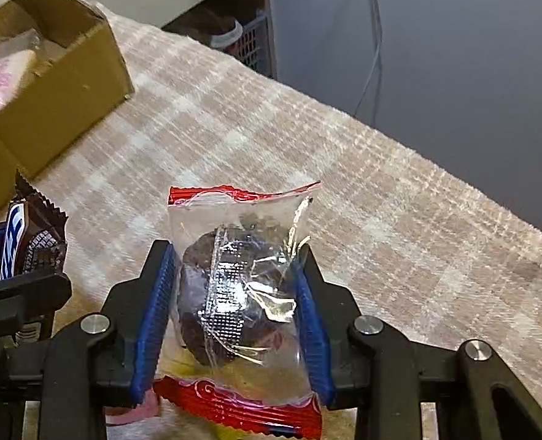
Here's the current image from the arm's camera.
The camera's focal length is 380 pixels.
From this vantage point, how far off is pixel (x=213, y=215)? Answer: 127 mm
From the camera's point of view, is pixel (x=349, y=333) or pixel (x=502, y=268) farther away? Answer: pixel (x=502, y=268)
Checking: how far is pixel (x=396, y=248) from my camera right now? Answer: 190 mm
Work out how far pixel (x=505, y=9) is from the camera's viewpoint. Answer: 402 mm
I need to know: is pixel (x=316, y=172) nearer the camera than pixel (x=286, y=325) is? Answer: nope
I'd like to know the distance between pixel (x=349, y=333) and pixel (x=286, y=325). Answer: 24 mm
